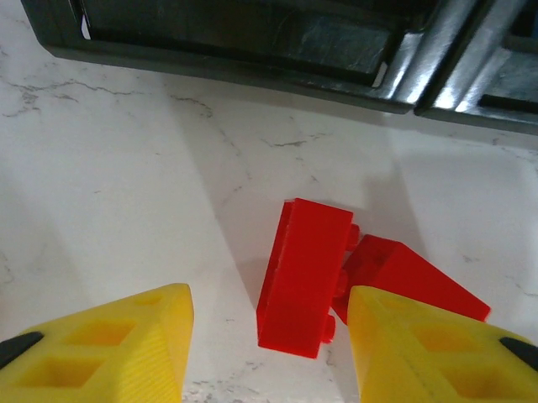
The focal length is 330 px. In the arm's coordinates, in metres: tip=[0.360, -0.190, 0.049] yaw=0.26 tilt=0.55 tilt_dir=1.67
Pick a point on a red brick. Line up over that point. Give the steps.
Red brick: pixel (304, 278)
Going straight down, the gripper lands at: (269, 295)
Offset right in the picture: about 0.011 m
Offset up in the picture: about 0.005 m
Picture right, in the arm's axes = (cos(yaw), sin(yaw)) = (cos(0.26), sin(0.26)) = (0.966, 0.257)
Picture up, in the arm's axes = (-sin(yaw), cos(yaw)) = (-0.257, 0.966)
Move = offset right * picture right + offset up * picture up = 0.011 * (0.966, 0.257) + 0.005 * (-0.257, 0.966) = (0.009, 0.008) m
New position = tip + move = (0.360, -0.190) + (0.009, 0.008) = (0.369, -0.182) m
Length of the move = sqrt(0.009^2 + 0.008^2) = 0.012 m
Lined up to begin with (within 0.02 m)? 0.012 < 0.02, so yes
